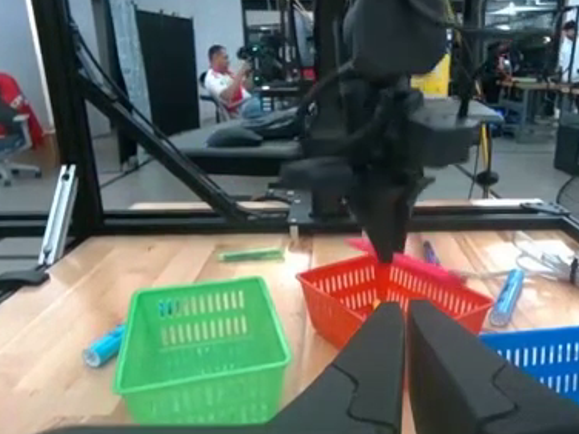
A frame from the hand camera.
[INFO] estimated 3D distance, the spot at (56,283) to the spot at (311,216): 35 centimetres.
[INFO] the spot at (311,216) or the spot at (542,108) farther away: The spot at (542,108).
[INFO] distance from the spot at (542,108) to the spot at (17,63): 555 centimetres.
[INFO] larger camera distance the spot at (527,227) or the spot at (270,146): The spot at (270,146).
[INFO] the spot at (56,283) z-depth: 62 centimetres.
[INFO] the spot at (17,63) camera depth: 558 centimetres.
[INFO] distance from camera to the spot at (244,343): 46 centimetres.
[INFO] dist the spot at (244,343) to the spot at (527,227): 51 centimetres.
